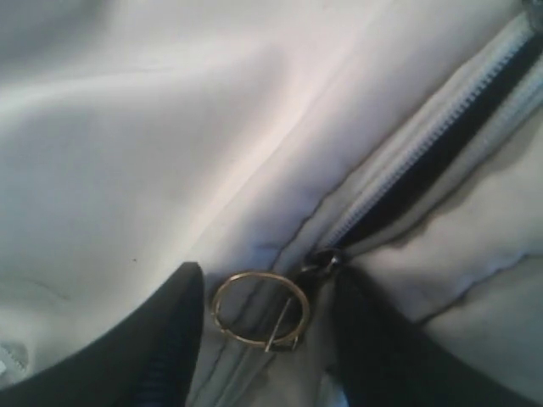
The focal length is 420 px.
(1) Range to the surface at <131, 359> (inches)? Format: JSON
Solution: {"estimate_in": 3}
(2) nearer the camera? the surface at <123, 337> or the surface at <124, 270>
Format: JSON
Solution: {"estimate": "surface at <123, 337>"}
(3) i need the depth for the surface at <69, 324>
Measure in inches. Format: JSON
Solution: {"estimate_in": 7}
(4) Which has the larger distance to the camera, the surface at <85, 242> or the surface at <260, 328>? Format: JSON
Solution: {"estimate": "surface at <85, 242>"}
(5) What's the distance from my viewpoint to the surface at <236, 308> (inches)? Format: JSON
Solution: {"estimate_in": 5}
